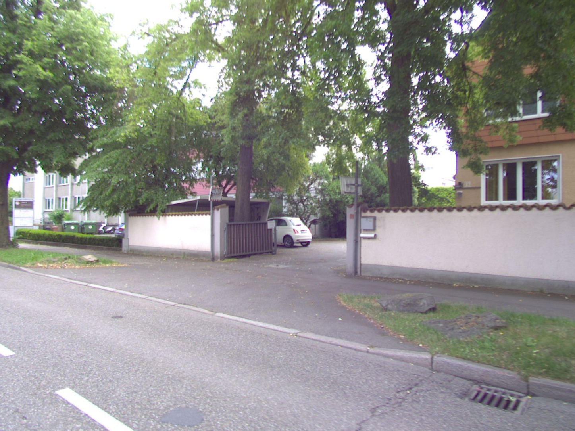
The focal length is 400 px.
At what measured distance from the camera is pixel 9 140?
17.3m

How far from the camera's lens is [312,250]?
61.0ft

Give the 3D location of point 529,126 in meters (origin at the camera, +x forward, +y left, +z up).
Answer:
(16.04, -9.73, 3.49)

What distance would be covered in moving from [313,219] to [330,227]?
4.81 ft

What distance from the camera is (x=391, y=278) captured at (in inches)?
388

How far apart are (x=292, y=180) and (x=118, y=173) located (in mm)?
7368

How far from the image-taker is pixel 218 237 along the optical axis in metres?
14.2

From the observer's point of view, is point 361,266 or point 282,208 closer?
point 361,266

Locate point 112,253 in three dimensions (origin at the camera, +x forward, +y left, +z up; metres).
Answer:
(18.31, 8.17, -1.73)

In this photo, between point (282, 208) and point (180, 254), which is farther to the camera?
point (282, 208)

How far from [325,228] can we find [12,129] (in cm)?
2095

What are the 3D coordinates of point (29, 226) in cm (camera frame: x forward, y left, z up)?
(2949, 1942, -85)

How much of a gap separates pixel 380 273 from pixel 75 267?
9932 millimetres

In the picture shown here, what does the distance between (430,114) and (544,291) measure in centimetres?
414

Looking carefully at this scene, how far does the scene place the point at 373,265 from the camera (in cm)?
1034

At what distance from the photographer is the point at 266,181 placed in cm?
1980

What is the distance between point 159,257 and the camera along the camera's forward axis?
52.3 ft

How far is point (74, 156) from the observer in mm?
21500

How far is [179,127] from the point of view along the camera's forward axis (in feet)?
56.5

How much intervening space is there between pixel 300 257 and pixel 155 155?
310 inches

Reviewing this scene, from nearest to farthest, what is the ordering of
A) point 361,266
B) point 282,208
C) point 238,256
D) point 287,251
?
1. point 361,266
2. point 238,256
3. point 287,251
4. point 282,208

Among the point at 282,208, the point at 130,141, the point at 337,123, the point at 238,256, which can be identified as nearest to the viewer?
the point at 337,123

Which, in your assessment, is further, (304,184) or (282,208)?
(282,208)
